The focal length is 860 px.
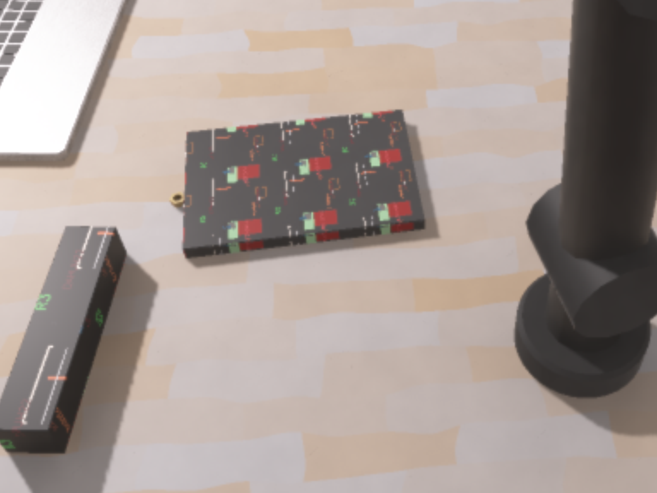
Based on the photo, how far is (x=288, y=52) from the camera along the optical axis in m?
0.95

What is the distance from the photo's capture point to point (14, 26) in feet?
3.25

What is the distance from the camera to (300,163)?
32.59 inches

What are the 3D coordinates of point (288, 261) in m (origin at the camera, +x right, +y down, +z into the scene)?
(-0.034, 0.012, 0.775)

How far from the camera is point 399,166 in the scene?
0.81 meters

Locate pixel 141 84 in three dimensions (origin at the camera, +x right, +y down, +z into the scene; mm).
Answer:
(-195, -171, 934)

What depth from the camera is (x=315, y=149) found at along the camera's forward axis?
32.96 inches

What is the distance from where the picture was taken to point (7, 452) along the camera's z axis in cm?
68.8

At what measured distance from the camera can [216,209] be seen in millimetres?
801

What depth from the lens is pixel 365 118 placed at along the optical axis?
2.815 ft

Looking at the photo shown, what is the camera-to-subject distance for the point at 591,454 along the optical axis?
639mm
